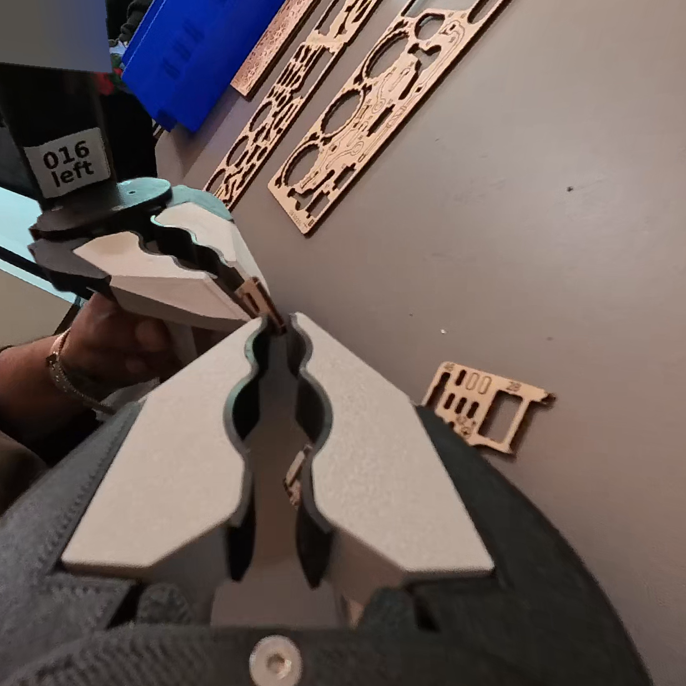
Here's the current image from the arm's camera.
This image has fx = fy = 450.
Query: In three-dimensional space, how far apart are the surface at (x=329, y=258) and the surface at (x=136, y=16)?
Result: 30.2 inches
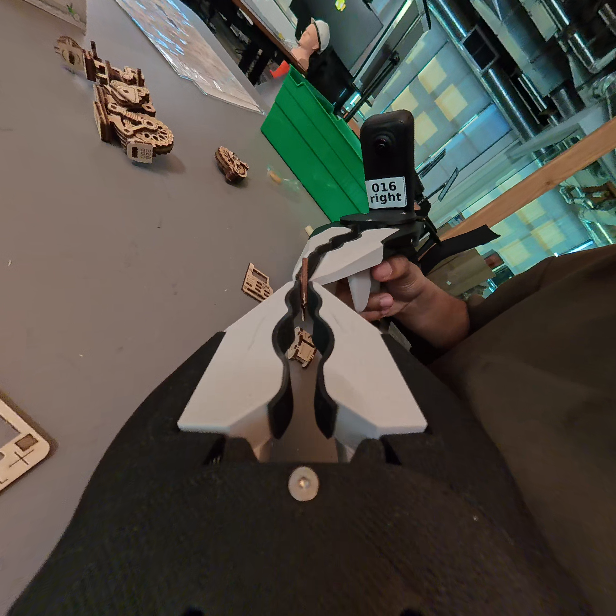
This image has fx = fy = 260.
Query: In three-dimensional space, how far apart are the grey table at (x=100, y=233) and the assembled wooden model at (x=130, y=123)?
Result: 4.1 inches
